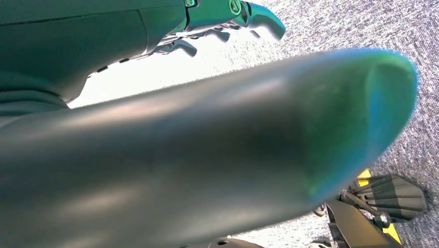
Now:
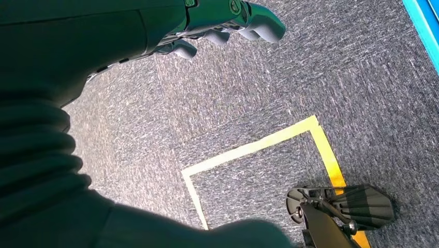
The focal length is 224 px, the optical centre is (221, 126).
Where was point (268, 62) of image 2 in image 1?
[282, 51]
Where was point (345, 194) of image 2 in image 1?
[370, 185]
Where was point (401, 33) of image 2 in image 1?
[430, 8]
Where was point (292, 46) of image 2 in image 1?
[307, 31]
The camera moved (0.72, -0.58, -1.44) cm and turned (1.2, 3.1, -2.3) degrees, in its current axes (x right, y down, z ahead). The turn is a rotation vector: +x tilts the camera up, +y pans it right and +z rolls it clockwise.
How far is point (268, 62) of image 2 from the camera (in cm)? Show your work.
Match in image 1: (282, 51)
Lens distortion: small
Corrected for the turn = (282, 51) rotated by (-1.2, -3.1, 2.3) degrees = (272, 59)
Shift in x = 272 - 268 = 4 px, too small to triangulate
Depth ~ 62.0 cm
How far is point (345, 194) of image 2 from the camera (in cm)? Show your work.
Match in image 1: (370, 185)
Lens distortion: small
Corrected for the turn = (370, 185) rotated by (-1.2, -3.1, 2.3) degrees = (351, 194)
Shift in x = 351 - 345 = 6 px, too small to triangulate
Depth ~ 48.2 cm
